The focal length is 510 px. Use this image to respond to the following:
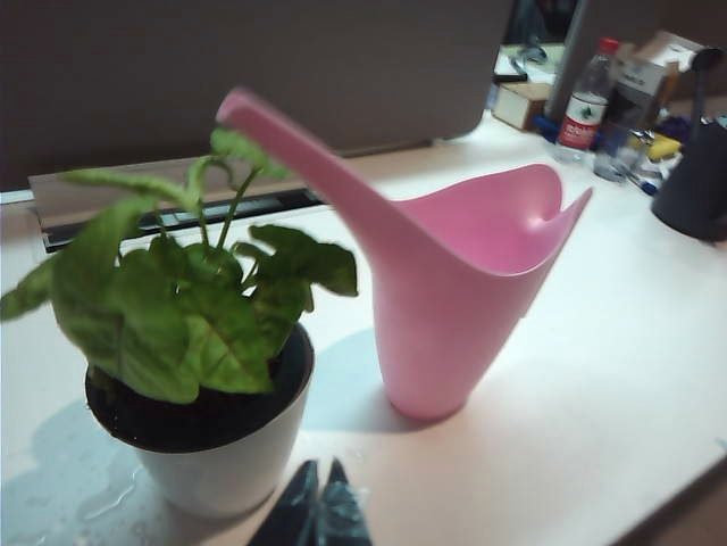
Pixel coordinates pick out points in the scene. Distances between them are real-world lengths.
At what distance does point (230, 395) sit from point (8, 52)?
1.706 feet

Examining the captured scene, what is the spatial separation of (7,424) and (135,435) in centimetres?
21.8

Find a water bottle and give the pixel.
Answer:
[587,102]

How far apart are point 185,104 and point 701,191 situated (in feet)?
2.56

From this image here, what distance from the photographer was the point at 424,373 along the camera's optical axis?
40.9 cm

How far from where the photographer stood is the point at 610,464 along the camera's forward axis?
462mm

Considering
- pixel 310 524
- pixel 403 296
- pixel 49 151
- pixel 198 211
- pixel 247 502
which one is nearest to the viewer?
pixel 310 524

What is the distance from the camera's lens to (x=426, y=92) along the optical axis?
0.94 meters

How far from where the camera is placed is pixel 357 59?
0.82 metres

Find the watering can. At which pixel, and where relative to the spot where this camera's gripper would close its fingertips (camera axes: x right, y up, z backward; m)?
(449, 297), offset (0.057, 0.023, -0.231)

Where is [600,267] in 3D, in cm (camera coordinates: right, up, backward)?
(31.8, 0.9, -72.6)

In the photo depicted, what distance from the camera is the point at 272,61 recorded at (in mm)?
748

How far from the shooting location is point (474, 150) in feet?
3.40

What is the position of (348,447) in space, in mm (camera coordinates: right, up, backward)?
(-21, -149, -444)

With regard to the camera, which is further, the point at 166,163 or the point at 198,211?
the point at 166,163

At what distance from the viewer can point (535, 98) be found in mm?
1127

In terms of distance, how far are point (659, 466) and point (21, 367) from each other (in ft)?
1.92

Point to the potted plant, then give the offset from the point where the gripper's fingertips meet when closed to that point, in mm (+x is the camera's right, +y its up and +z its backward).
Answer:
(199,375), offset (-69, -8, -137)

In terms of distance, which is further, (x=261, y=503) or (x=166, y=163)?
(x=166, y=163)

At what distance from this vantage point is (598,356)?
576mm
